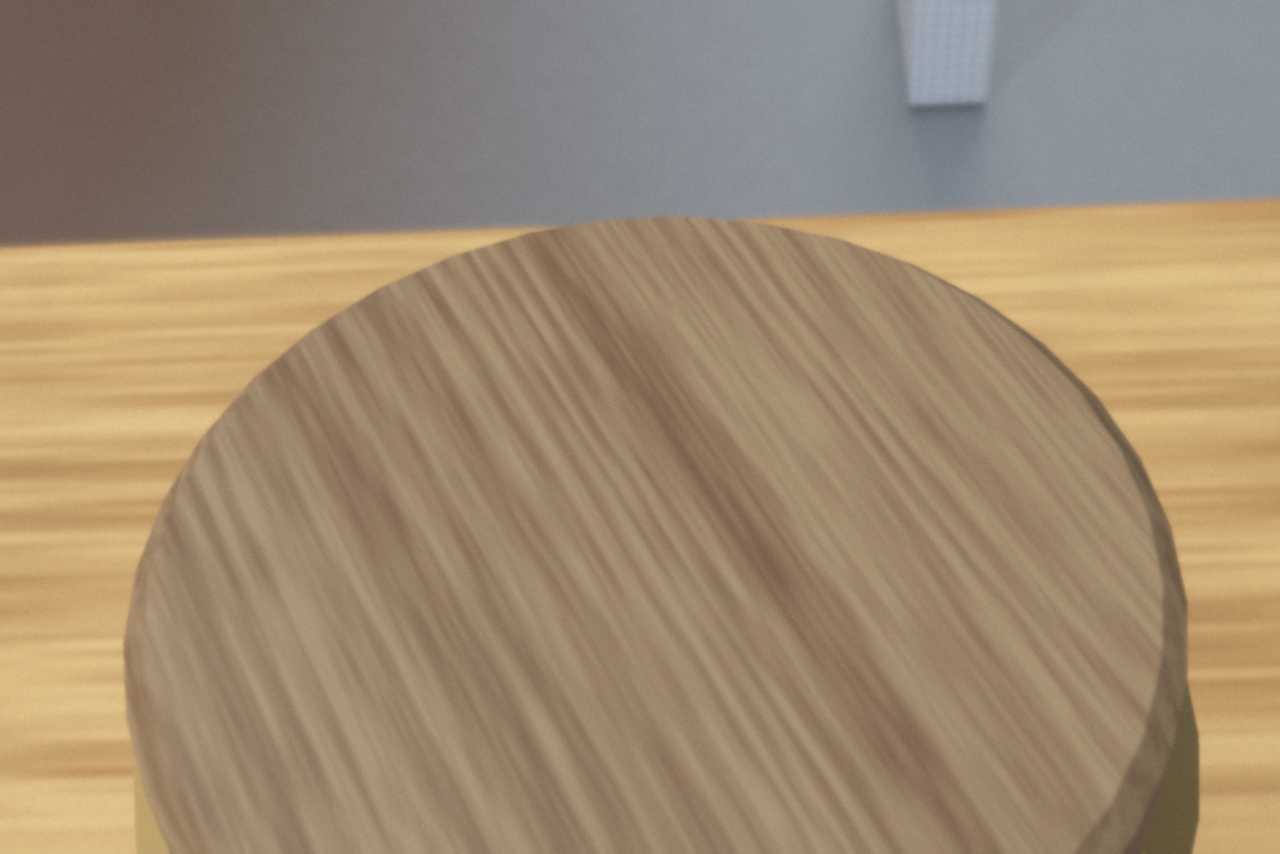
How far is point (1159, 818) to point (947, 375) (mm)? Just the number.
37
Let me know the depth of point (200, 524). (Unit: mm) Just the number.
163
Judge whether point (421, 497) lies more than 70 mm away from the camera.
Yes.
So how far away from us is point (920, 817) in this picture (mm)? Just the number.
144
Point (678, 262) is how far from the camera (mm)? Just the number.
179
